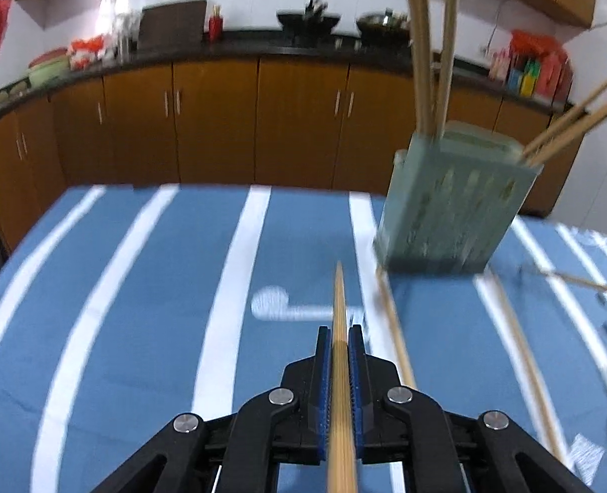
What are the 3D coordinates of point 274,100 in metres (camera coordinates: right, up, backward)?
(-0.137, 0.632, -1.242)

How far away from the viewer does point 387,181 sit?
1.52m

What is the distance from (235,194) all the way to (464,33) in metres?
1.98

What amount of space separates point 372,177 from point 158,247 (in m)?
1.34

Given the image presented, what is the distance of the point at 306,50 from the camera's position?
3.647ft

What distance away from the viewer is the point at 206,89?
118.4cm

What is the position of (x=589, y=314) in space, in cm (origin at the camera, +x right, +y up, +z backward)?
(36.5, -8.6, -26.3)

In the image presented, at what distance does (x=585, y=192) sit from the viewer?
1316 millimetres

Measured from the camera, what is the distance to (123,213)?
1.170 ft

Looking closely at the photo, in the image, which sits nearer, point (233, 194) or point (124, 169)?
point (233, 194)

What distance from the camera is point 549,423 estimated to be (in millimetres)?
166

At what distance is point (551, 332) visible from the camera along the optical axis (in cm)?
24.5

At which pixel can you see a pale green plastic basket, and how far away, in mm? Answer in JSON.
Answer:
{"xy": [452, 213], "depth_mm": 257}

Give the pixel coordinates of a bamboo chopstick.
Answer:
(340, 384)

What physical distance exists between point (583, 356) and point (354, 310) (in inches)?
10.50

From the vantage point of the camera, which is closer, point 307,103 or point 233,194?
point 233,194

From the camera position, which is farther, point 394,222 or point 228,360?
point 394,222

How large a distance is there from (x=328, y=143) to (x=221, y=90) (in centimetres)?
54.6

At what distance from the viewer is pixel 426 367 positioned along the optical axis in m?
0.22
